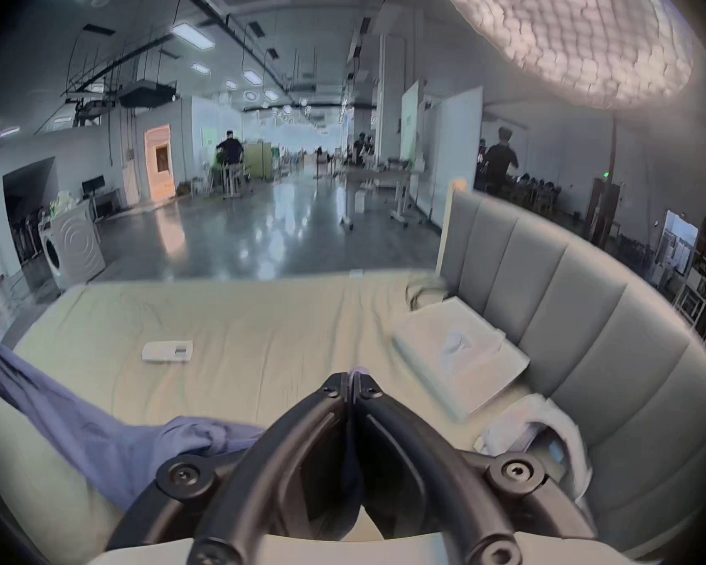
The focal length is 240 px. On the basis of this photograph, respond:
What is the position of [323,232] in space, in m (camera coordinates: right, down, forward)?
(-0.347, -0.601, 2.775)

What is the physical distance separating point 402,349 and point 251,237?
2.55 metres

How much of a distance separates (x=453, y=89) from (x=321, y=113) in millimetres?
3720

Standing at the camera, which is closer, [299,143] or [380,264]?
[380,264]

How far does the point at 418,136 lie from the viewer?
307.7cm

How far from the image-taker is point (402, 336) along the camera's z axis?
1.809 ft

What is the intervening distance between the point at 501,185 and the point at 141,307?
4400 millimetres

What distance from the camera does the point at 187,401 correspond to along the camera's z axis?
0.39 metres

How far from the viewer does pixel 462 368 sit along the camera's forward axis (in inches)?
17.05

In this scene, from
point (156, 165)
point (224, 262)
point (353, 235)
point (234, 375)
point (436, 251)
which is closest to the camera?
point (234, 375)

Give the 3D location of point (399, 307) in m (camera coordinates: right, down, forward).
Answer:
(0.145, 0.078, 0.720)

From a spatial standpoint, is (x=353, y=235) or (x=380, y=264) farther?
(x=353, y=235)

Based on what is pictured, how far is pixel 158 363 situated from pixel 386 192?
5.40 metres

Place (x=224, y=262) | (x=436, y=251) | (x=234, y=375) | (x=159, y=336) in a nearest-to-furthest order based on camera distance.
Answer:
1. (x=234, y=375)
2. (x=159, y=336)
3. (x=224, y=262)
4. (x=436, y=251)

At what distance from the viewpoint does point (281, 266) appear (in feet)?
6.52

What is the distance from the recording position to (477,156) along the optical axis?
190.8 cm

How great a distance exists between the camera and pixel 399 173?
9.426 feet

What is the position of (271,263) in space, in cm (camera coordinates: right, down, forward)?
(-73.1, -16.6, 203.1)

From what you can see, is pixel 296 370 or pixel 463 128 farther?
pixel 463 128

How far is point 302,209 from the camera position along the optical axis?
12.103 feet

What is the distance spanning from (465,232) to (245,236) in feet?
8.48

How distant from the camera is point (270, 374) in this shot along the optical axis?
484 mm

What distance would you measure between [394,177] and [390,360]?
2859 millimetres
